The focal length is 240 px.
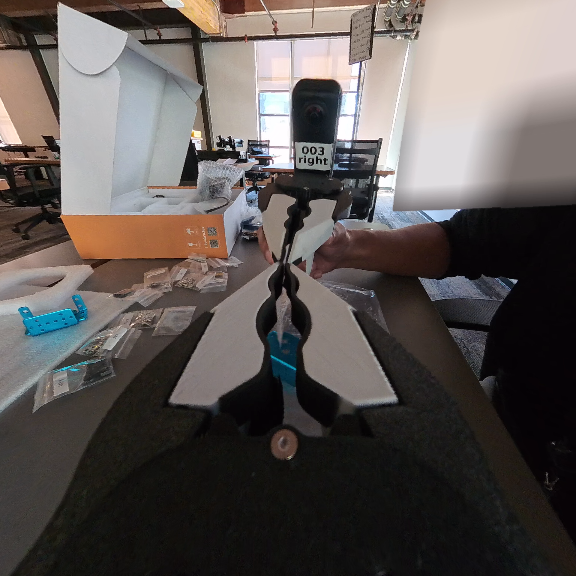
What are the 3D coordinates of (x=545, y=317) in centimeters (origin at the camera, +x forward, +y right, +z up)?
(26.9, 28.7, -3.3)

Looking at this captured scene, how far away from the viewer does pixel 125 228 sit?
0.443 meters

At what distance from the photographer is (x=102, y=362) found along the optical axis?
0.826 ft

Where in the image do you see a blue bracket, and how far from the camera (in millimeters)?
(53, 318), 281 millimeters

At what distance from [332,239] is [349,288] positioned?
146 millimetres

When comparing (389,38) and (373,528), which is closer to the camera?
(373,528)

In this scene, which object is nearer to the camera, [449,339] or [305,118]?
[305,118]

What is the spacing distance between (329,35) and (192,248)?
6.426m

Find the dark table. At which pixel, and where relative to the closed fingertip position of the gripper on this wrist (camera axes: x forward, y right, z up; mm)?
(402,299), offset (219, 175, -32)

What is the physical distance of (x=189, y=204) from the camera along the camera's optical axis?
0.584 m

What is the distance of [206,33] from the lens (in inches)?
195.11

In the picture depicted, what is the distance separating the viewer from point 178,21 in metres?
4.838

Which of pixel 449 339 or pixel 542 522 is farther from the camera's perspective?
pixel 449 339

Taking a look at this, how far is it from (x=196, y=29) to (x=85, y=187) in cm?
696.6

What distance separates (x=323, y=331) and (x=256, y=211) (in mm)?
636

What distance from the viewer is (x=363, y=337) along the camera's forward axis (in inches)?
3.30

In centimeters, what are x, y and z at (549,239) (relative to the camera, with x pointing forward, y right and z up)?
(28.3, 30.7, 5.7)

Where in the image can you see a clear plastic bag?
[282, 314]

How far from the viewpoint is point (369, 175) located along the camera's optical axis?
210.9 centimetres

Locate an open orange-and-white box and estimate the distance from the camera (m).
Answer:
(146,233), 0.449 m

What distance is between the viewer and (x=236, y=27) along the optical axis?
4863 mm
